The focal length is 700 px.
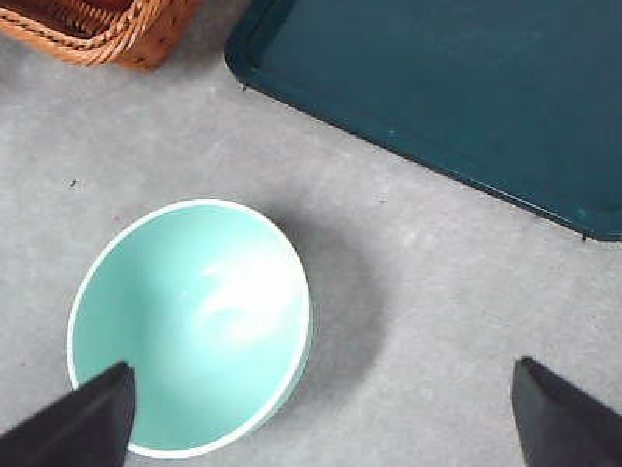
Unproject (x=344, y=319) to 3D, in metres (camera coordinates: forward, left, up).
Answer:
(0.361, -0.017, -0.044)

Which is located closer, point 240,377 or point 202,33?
point 240,377

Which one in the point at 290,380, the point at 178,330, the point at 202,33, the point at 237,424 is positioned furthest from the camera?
the point at 202,33

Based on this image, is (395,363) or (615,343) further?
(395,363)

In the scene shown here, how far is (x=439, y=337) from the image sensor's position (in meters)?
0.344

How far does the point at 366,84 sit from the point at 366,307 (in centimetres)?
13.0

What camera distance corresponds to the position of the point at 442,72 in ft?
1.276

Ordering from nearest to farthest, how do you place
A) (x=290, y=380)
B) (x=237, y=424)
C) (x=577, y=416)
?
(x=577, y=416) < (x=290, y=380) < (x=237, y=424)

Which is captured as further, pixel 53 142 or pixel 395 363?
pixel 53 142

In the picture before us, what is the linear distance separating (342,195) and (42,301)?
188mm

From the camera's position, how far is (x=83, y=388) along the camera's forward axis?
111 millimetres

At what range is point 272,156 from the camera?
1.332ft

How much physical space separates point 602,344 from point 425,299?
8.4 cm

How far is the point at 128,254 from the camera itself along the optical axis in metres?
0.351

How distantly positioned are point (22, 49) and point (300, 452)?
339 millimetres

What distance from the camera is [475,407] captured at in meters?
0.328

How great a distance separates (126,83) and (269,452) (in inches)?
9.90

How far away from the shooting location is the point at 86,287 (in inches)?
13.19

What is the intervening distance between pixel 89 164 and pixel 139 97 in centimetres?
5.3

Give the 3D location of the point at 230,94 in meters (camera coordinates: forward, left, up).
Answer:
(0.429, 0.049, 0.086)

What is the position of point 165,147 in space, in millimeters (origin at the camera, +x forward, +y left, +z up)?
(430, 89, 53)

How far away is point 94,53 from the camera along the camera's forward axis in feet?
1.278

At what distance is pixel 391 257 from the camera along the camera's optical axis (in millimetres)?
365
